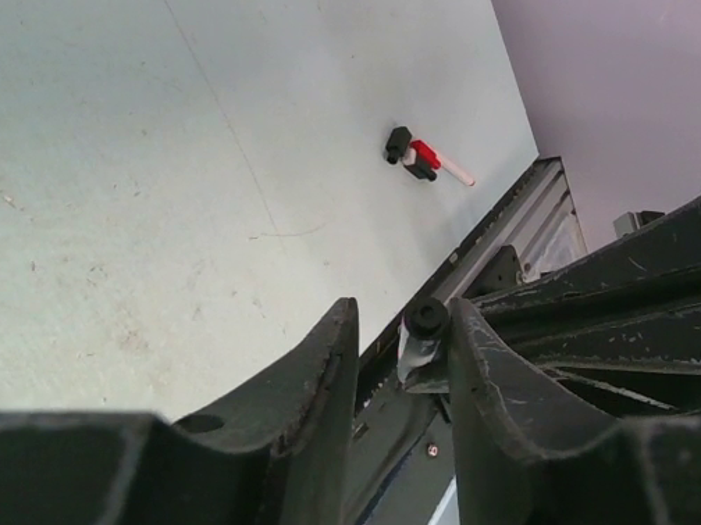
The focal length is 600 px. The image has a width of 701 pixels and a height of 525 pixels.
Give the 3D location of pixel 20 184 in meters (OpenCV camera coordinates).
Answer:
(-0.141, -0.034, 0.270)

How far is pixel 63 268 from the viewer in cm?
28.0

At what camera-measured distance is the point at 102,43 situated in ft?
0.994

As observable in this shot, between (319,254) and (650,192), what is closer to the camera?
(319,254)

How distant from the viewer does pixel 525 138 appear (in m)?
0.680

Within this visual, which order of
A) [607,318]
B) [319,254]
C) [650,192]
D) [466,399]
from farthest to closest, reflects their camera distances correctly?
[650,192]
[319,254]
[607,318]
[466,399]

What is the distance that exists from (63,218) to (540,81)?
604 mm

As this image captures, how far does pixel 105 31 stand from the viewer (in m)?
0.304

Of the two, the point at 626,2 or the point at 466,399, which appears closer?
the point at 466,399

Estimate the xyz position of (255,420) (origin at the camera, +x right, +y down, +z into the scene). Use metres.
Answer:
(-0.012, 0.020, 0.077)

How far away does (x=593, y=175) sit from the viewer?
74.0 centimetres

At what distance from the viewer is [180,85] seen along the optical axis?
1.097ft

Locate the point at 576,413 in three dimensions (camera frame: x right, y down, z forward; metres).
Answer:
(0.029, 0.019, 0.075)

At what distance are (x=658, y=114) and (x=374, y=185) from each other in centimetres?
41.4

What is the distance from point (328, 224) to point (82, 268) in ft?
0.555

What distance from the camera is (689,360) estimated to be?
13.2 centimetres

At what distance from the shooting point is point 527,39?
2.292 ft

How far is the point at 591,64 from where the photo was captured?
2.207 feet

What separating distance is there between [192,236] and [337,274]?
0.379ft

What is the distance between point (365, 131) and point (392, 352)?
16.9 centimetres

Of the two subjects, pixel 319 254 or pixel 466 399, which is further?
pixel 319 254

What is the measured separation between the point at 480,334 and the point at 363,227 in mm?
333

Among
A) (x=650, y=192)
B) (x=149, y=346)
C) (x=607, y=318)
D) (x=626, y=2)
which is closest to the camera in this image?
(x=607, y=318)
